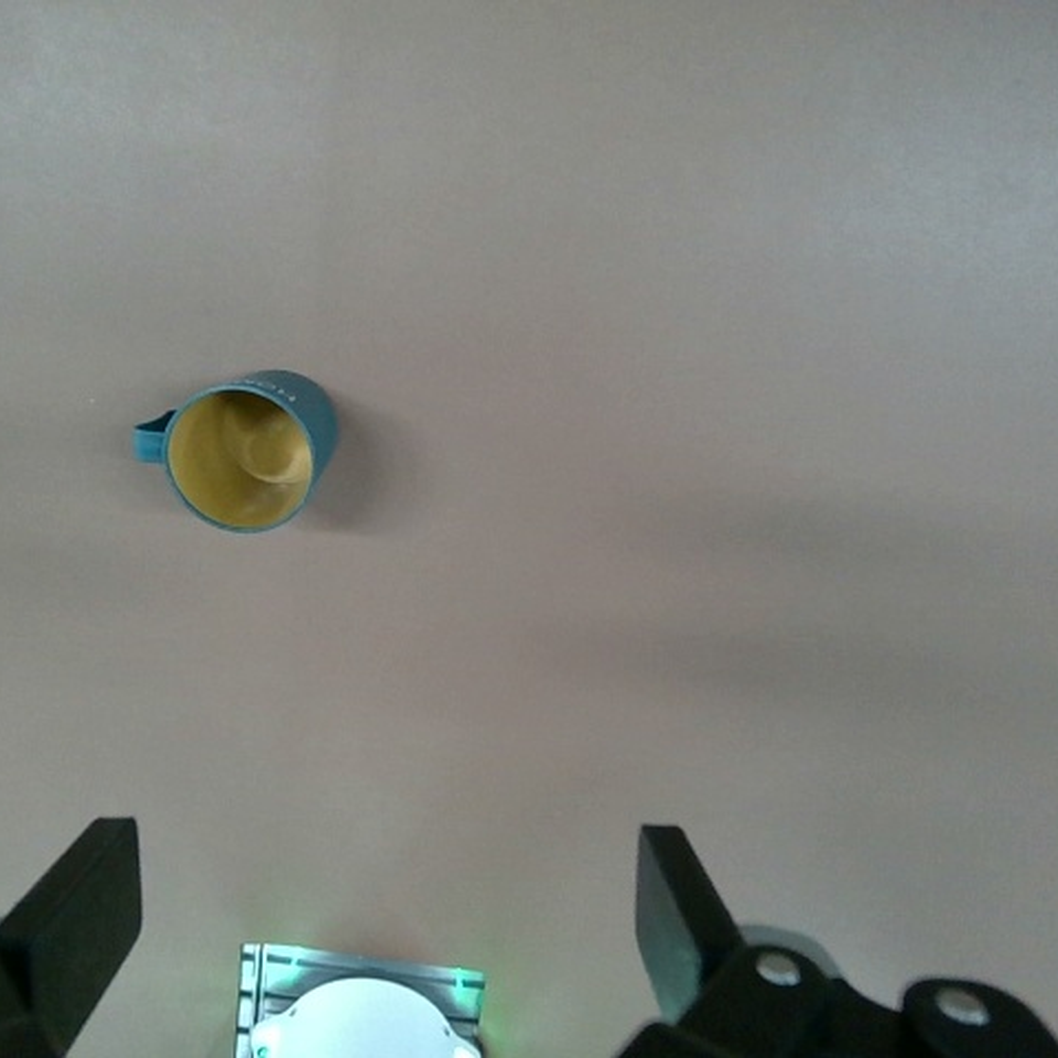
Q1. Is a small rightward camera yaw a good way to centre the cup?
A1. No.

Q2. Which half of the photo should I crop off to remove the handle, left or right?
A2. Left.

